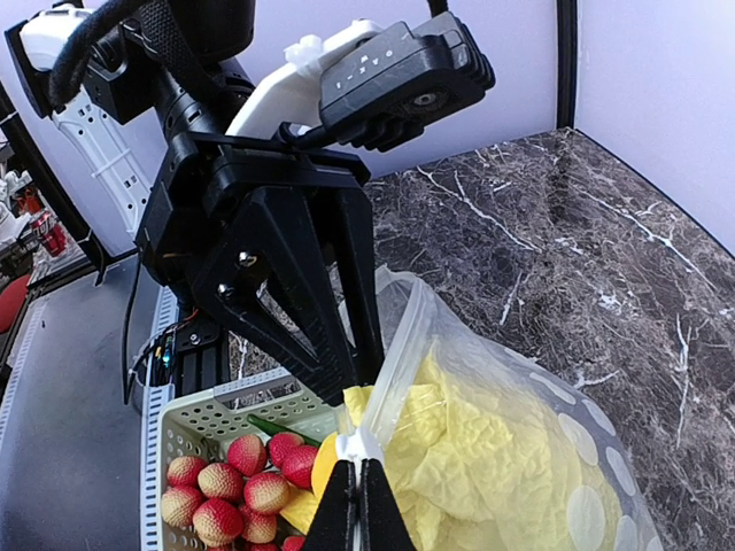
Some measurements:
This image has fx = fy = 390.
Query: Tell me if the spot at pixel (106, 61) is nearer to the camera than 0.07 meters.
Options: No | Yes
Result: No
Query: Measure how much further back the spot at pixel (185, 512) is relative to the spot at pixel (365, 439).
Options: 0.144 meters | 0.077 meters
Result: 0.144 meters
Query: Let me check the distance from the spot at pixel (185, 512) to the spot at pixel (440, 201).
Options: 0.837 meters | 0.532 meters | 1.316 meters | 2.069 meters
Result: 0.532 meters
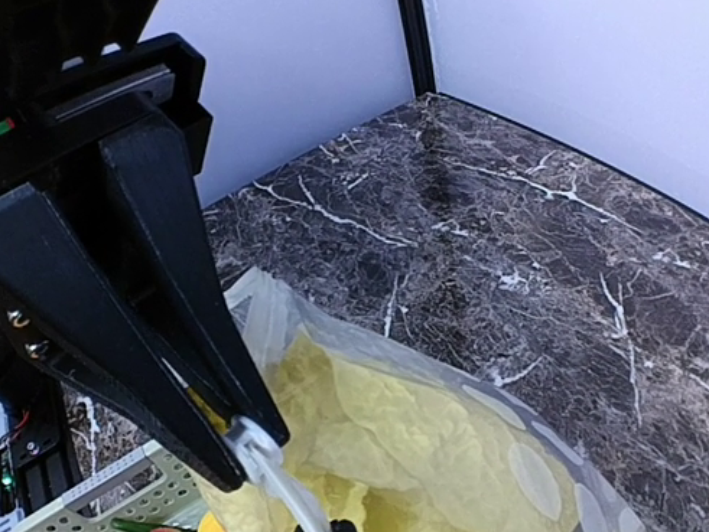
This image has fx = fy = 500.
Query: Tell me if the spot at pixel (688, 238) is nearer to the camera than 0.64 meters.
Options: Yes | No
Result: Yes
Query: Let me check the distance from the spot at pixel (238, 12) to the spot at pixel (688, 238).
Options: 0.640 meters | 0.247 meters | 0.153 meters | 0.397 meters
Result: 0.640 meters
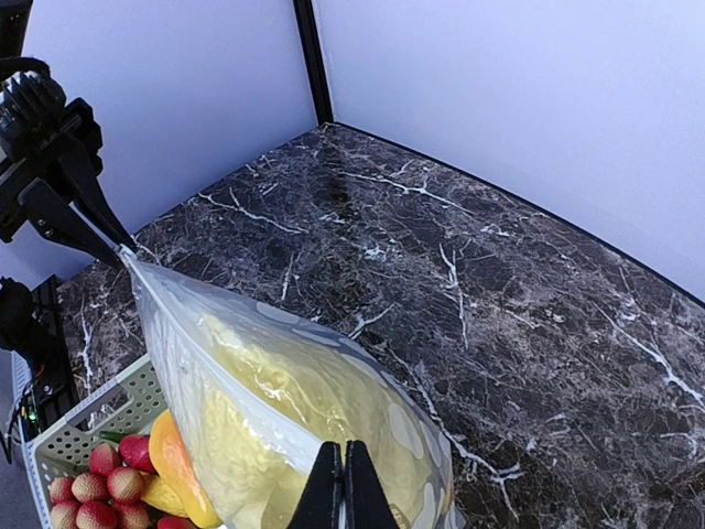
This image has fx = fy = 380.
Query: Tell me if the spot at pixel (338, 430) is nearer to the camera than 0.067 meters.
Options: No | Yes
Result: No
Query: Let me check the distance from the spot at pixel (472, 481) to the spot at pixel (245, 360).
Options: 0.170 meters | 0.287 meters | 0.060 meters | 0.101 meters
Result: 0.287 meters
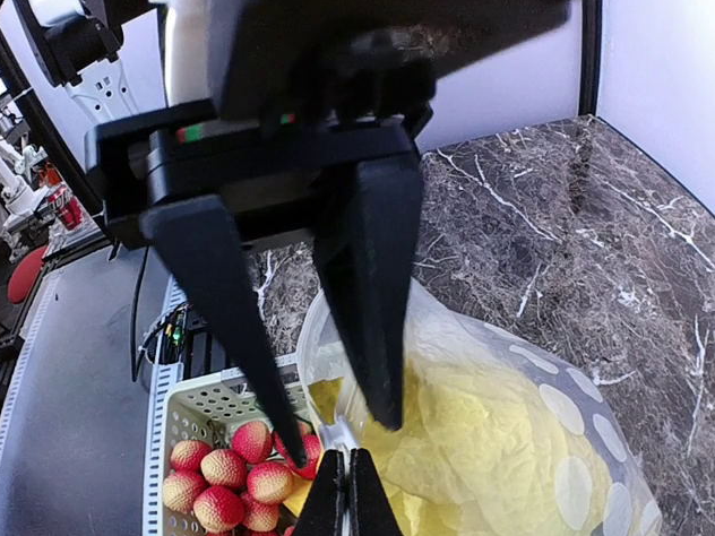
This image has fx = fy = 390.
Query: Tell me if the spot at pixel (156, 347) is nearer to the camera than 0.3 meters.
Options: Yes | No
Result: No
Query: Let me check the distance from the spot at pixel (248, 512) to the spot at pixel (260, 259).
Options: 0.363 meters | 0.742 meters
Result: 0.363 meters
